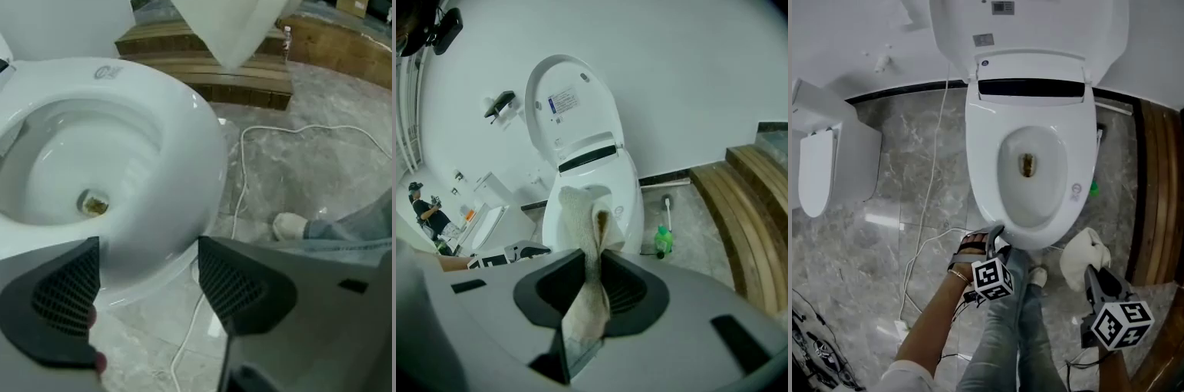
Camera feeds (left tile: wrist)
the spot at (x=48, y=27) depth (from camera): 33.0 centimeters.
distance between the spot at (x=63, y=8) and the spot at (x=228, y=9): 94.1 centimeters.
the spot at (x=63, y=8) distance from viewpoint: 33.8 centimeters.
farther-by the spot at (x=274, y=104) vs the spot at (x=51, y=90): 51.5 centimeters.
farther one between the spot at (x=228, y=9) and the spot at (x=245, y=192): The spot at (x=245, y=192).
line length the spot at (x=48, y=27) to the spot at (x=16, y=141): 65.5 centimeters.
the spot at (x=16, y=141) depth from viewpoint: 21.5 centimeters.
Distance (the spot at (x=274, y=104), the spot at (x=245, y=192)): 44.0 centimeters.
